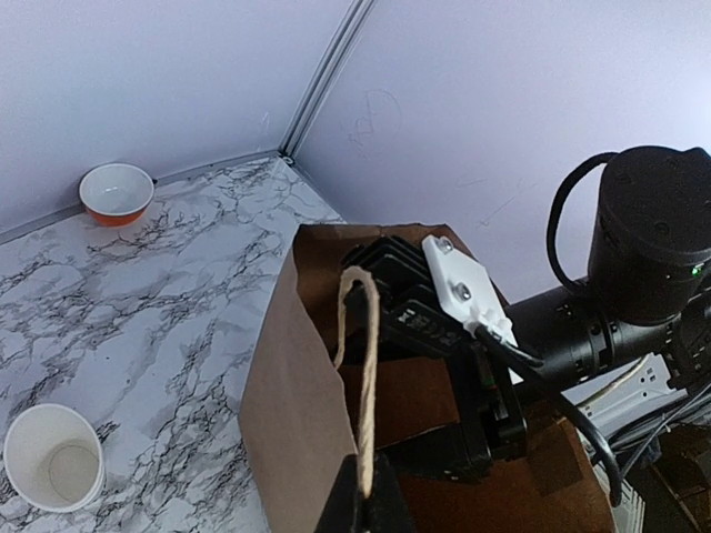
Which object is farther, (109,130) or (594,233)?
(109,130)

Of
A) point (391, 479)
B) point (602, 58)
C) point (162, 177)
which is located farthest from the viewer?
point (162, 177)

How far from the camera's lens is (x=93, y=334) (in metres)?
0.39

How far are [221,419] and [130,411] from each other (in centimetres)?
11.2

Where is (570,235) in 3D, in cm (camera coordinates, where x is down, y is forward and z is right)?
(-6.6, 58.7, 36.5)

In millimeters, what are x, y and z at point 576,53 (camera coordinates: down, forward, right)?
(-352, 463, 342)

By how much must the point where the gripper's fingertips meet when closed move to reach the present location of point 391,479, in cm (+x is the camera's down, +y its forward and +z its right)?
(-0.6, -1.6, 0.6)

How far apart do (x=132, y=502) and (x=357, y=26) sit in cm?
84.8

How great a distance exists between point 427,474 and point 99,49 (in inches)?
21.99

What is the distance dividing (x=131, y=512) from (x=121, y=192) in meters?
0.46

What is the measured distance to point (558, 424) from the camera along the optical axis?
0.20m

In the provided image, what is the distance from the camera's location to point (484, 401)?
15.8 cm

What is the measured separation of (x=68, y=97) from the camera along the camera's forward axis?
35.1 centimetres

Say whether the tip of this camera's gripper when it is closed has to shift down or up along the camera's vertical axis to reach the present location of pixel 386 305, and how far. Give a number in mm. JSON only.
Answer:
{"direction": "up", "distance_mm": 42}

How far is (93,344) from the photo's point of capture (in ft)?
1.24

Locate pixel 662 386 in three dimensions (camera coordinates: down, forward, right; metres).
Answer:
(0.137, 0.338, 0.363)

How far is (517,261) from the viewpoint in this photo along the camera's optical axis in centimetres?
66.3

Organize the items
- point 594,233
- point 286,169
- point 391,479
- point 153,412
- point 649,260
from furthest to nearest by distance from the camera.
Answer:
point 286,169 > point 153,412 > point 594,233 > point 649,260 > point 391,479

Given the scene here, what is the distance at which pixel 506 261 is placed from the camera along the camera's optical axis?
0.68m

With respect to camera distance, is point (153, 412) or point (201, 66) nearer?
point (153, 412)

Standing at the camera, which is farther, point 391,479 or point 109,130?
point 109,130

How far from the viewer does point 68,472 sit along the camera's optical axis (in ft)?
0.87

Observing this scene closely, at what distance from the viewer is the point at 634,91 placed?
43.3 cm

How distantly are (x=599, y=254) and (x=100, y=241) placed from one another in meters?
0.59

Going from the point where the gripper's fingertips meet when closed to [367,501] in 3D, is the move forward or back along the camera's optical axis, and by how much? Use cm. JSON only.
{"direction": "back", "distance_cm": 2.2}

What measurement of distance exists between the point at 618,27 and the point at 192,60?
0.67 metres

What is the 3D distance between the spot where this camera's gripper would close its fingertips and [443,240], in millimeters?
90
